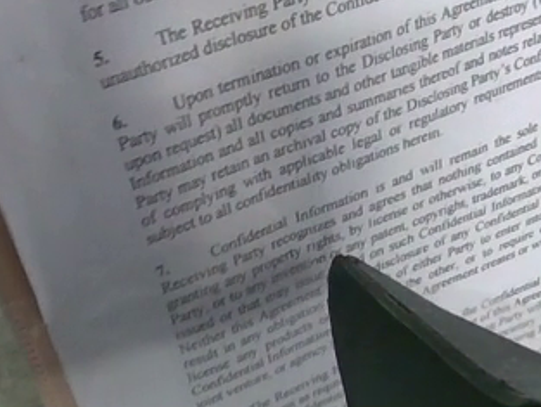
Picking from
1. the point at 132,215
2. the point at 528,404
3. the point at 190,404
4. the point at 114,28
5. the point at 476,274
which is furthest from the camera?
the point at 476,274

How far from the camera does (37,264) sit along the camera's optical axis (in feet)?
0.509

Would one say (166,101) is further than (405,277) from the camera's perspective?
No

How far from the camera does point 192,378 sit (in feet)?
0.613

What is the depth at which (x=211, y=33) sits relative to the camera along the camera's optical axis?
0.148m

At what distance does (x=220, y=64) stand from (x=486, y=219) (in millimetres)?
96

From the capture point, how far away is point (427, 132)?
183mm

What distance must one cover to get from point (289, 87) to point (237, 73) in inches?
0.54

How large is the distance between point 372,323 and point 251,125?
0.194 feet

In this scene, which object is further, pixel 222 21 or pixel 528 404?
pixel 222 21

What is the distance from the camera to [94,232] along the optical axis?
0.157 metres

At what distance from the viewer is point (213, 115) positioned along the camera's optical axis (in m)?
0.156

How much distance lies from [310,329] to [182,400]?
1.64 inches

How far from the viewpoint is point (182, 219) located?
0.541ft

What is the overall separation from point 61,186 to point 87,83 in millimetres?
24

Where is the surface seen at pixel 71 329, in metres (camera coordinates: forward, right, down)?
(0.166, -0.050, 0.032)

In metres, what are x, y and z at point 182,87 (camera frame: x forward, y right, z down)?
(0.151, -0.020, -0.026)

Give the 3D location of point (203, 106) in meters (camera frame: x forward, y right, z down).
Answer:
(0.154, -0.016, -0.022)

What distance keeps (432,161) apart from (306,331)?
0.192 feet

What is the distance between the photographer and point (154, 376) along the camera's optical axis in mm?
182

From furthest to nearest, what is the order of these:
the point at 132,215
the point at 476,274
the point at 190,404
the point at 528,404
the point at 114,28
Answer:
the point at 476,274 > the point at 190,404 > the point at 132,215 > the point at 114,28 > the point at 528,404

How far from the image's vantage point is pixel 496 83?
18.5cm

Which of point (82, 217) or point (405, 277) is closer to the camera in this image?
point (82, 217)
